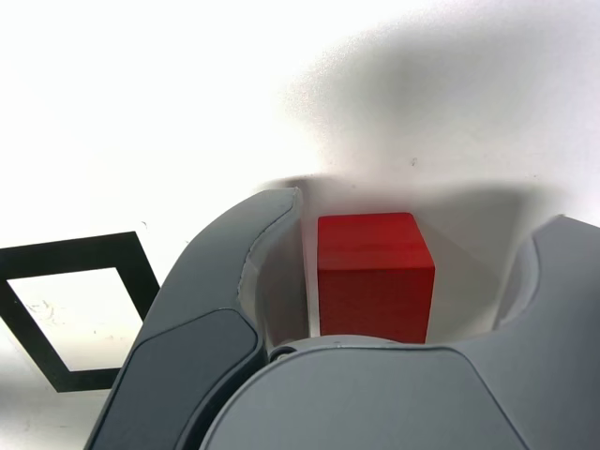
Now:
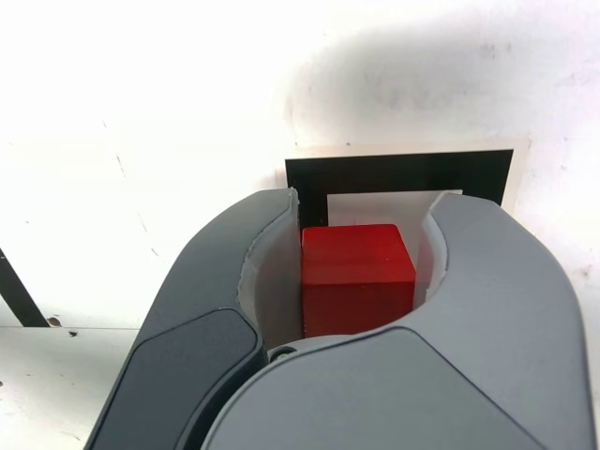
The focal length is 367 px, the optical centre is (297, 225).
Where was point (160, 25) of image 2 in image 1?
out of view
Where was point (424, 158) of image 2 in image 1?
[67, 244]
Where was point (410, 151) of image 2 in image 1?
[51, 239]
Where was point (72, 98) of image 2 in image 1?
out of view
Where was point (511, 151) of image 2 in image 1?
[134, 232]
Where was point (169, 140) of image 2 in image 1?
out of view
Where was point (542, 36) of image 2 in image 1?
[98, 140]
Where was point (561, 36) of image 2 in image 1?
[113, 139]
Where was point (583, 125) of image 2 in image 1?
[179, 206]
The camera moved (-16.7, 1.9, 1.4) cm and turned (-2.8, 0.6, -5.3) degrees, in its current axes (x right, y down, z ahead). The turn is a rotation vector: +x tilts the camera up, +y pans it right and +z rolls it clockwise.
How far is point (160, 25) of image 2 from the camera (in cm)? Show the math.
In image 1: out of view, so can't triangulate
Depth ≈ 14.0 cm
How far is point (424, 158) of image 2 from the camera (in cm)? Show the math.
In image 1: (67, 244)
Lens distortion: small
Corrected for the turn = (67, 244) rotated by (2.8, -0.6, 5.3) degrees = (62, 205)
Parallax in x = 62 − 424 = -362 px
Pixels from centre = 62 − 297 = -235 px
Depth = (focal length × move right − pixels from centre × move ahead) / parallax = (367 × (-16.7) − (-235) × 1.4) / (-362) = (-6128.9 − (-329)) / (-362) = -5799.9 / (-362) = 16.0 cm
